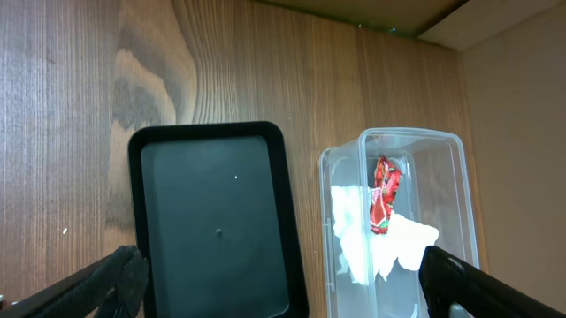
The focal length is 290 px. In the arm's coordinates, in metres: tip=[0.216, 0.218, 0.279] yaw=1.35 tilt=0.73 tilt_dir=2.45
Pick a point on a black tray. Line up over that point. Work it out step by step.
Black tray: at (217, 225)
Spot straight below the gripper: (193, 224)
Offset right in the image ~ 0.029 m
Offset up in the image ~ -0.002 m
Image right, in the arm's axes = (cos(yaw), sin(yaw)) = (cos(1.35), sin(1.35)) = (0.219, 0.976)
Image up, in the arm's axes = (-sin(yaw), cos(yaw)) = (-0.976, 0.219)
Move = offset right * image right + offset up * image up = 0.029 * (0.219, 0.976) + (-0.002) * (-0.976, 0.219) = (0.008, 0.028) m
Goal = tip + move = (0.216, 0.218) + (0.008, 0.028) = (0.224, 0.246) m
Length of the move = sqrt(0.008**2 + 0.028**2) = 0.029 m
Lined up already (within 0.02 m)? 0.029 >= 0.02, so no
